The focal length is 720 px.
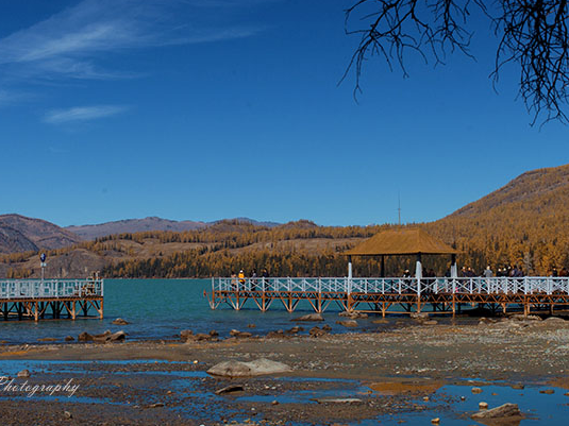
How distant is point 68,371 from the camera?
22.5 meters

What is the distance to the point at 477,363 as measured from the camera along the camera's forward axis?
22.1 meters

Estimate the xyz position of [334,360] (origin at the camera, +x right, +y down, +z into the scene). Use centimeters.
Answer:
(170, 502, 2423)

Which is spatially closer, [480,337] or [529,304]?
[480,337]

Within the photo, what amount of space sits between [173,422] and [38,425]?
7.77 feet

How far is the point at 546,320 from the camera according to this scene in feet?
140

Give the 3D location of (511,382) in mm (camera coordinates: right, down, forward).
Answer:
(5731, 4308, 17723)

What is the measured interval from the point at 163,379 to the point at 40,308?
139 ft

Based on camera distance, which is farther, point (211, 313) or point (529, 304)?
point (211, 313)

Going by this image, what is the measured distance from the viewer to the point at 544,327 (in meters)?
37.7

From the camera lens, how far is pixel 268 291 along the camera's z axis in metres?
69.7

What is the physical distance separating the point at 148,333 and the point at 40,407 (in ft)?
87.0

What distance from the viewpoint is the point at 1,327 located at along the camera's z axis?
4711cm

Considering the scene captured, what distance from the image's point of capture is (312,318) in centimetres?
5397

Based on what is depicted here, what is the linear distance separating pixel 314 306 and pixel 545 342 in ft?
118

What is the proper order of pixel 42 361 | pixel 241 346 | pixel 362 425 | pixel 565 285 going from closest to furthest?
pixel 362 425 < pixel 42 361 < pixel 241 346 < pixel 565 285

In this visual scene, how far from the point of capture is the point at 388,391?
16660mm

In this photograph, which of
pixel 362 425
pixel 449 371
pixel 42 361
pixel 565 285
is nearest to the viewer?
pixel 362 425

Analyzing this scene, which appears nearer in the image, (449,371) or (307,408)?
(307,408)

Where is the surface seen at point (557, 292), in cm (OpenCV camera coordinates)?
(1931, 563, 4951)

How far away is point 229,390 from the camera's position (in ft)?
57.1

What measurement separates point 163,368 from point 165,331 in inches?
778

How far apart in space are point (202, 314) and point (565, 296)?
30.4m
